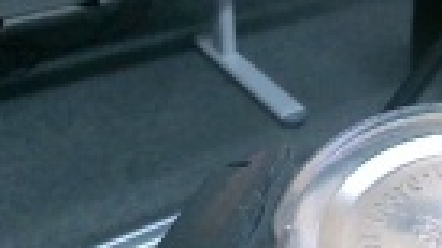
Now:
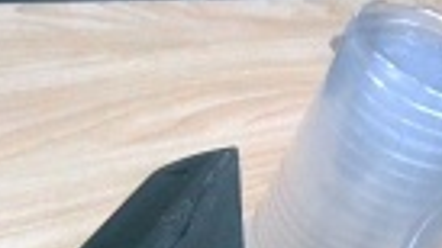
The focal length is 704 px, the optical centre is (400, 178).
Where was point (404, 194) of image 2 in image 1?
out of view
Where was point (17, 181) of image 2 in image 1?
out of view
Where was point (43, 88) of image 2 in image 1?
out of view
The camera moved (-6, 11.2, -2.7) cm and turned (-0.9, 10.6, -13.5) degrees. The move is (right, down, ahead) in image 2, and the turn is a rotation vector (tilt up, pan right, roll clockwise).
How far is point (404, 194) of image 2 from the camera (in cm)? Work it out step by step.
Same point in image 1: out of view, so can't triangulate
Depth ≈ 18.9 cm
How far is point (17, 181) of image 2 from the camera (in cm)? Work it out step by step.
Same point in image 1: out of view, so can't triangulate
Depth ≈ 33.8 cm
